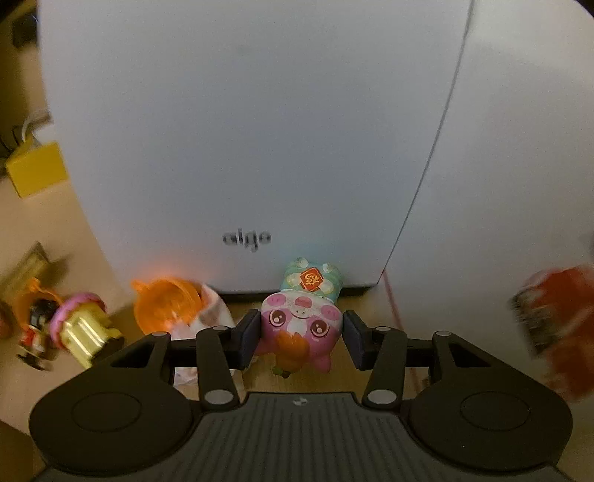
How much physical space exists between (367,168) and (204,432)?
137mm

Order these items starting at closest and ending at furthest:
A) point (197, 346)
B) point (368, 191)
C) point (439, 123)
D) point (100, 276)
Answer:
point (197, 346) < point (439, 123) < point (368, 191) < point (100, 276)

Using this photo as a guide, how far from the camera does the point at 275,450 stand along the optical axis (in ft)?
0.133

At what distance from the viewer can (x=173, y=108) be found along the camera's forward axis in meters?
0.100

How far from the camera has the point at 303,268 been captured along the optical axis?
164mm

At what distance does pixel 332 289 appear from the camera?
0.493 feet

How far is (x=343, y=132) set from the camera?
4.90 inches

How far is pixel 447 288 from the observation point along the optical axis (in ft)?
0.432

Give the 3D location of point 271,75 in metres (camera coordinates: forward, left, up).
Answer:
(0.099, 0.014, 0.073)

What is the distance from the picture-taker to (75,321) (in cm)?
13.3

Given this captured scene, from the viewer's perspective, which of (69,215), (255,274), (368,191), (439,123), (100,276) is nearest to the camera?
(439,123)

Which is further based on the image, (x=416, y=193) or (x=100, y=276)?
(x=100, y=276)

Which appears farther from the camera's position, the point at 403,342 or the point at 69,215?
the point at 69,215

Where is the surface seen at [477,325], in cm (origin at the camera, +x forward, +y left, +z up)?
(10.6, -7.9, -3.5)

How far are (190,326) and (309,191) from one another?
0.353 feet

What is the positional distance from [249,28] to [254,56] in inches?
0.52

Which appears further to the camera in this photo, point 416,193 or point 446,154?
point 416,193

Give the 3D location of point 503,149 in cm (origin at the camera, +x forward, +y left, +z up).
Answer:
(8.6, -8.1, 4.1)

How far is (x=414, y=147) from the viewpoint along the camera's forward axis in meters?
0.135

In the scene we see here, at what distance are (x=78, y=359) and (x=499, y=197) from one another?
0.252m

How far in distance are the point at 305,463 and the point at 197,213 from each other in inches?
5.26

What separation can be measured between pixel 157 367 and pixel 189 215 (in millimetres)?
97

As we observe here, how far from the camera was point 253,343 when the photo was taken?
11.0 centimetres
